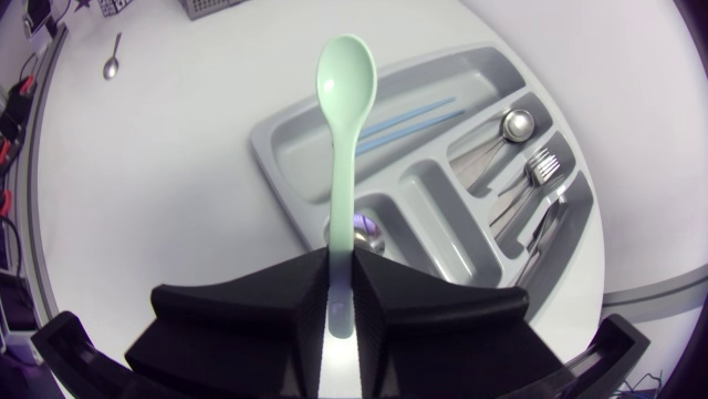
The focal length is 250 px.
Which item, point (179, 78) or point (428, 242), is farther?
point (179, 78)

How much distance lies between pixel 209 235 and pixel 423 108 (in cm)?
25.3

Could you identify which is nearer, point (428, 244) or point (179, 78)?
point (428, 244)

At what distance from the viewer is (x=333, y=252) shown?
0.098 meters

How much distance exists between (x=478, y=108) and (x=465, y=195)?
174 mm

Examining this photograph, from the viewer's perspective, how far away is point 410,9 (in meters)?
0.357

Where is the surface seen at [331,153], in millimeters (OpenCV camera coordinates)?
(-11, -30, 226)

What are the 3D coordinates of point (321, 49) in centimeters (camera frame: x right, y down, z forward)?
(-2.7, -16.6, 27.2)

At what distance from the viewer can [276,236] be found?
19.4 centimetres

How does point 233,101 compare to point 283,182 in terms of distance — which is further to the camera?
point 233,101

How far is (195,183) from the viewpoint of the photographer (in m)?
0.193

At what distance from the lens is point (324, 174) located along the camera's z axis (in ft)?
0.715

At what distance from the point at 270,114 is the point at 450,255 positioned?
212 mm

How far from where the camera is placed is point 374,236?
0.629 feet

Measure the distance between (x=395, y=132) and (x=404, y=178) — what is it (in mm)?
59

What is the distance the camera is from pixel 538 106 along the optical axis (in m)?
0.263

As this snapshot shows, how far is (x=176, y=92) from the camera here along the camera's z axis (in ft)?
0.714
